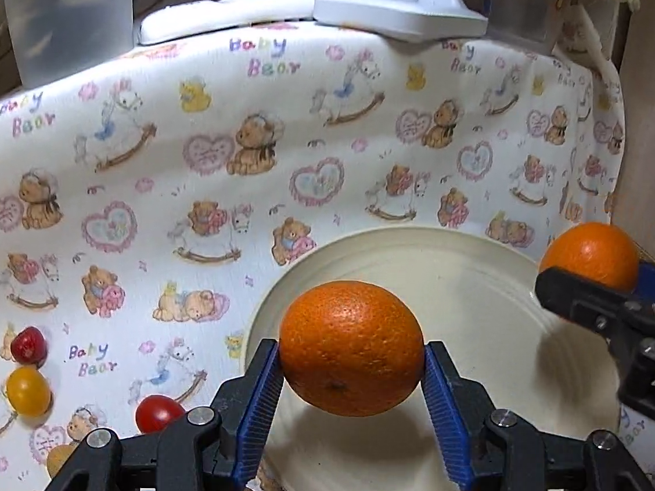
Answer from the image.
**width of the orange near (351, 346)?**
1.8 inches

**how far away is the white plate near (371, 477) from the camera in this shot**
5.2 inches

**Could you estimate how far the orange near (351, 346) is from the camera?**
4.0 inches

